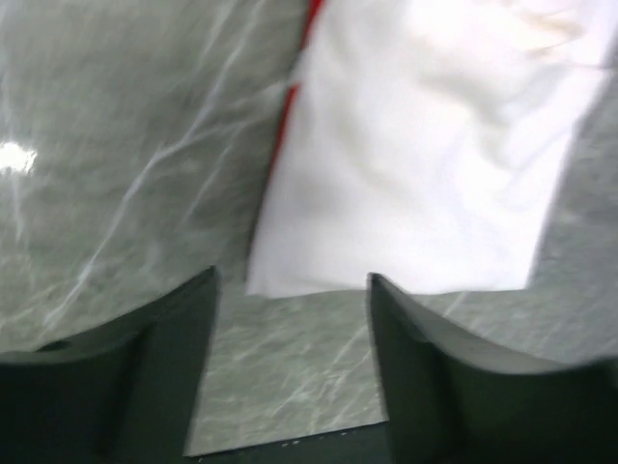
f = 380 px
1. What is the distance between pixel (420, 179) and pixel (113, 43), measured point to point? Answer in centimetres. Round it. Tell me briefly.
19cm
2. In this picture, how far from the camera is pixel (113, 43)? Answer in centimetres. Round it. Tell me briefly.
The camera is 16cm from pixel (113, 43).
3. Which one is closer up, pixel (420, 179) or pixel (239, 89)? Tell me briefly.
Pretty sure it's pixel (239, 89).
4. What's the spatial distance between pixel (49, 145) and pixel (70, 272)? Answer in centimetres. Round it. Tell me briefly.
Roughly 6cm.
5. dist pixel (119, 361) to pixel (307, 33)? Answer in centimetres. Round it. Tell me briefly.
About 17cm, straight-line.
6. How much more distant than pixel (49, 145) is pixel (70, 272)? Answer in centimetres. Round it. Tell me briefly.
That's about 3cm.
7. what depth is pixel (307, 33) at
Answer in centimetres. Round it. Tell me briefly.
Looks like 19cm.
